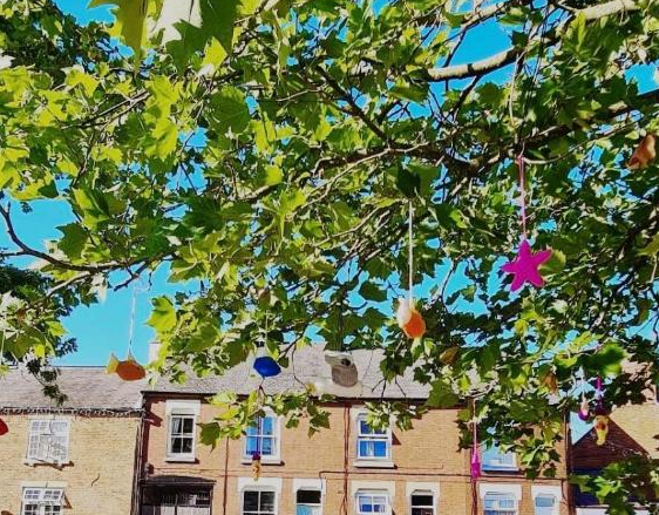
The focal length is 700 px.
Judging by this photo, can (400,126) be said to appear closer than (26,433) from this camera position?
Yes

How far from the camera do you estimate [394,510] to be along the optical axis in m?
24.0

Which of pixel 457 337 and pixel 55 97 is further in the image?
pixel 457 337

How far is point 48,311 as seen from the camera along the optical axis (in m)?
3.44

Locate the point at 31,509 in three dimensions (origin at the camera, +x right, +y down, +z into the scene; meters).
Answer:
(-10.42, 8.79, 23.47)

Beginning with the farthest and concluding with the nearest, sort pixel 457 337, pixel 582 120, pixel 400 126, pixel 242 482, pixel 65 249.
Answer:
pixel 242 482, pixel 457 337, pixel 400 126, pixel 582 120, pixel 65 249

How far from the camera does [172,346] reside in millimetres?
3774

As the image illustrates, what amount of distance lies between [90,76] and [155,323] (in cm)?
149

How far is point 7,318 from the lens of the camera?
9.59 ft

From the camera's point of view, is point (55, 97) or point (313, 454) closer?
point (55, 97)

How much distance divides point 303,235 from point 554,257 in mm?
1223

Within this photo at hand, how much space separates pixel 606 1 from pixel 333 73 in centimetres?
174

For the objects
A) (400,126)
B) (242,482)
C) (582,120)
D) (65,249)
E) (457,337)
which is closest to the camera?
(65,249)

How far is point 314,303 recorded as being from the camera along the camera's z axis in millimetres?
4106

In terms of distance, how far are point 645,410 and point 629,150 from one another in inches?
1073

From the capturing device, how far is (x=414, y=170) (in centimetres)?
285

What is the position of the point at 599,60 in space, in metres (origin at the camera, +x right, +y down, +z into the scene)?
(1.18, -0.85, 3.23)

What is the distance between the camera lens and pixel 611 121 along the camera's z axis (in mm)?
3655

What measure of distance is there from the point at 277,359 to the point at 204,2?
9.15 ft

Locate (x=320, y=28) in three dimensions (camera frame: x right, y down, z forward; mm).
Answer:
(-61, -1388, 4418)

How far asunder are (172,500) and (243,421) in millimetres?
21042

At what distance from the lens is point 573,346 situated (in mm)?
4148

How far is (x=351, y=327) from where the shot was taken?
3.87 m
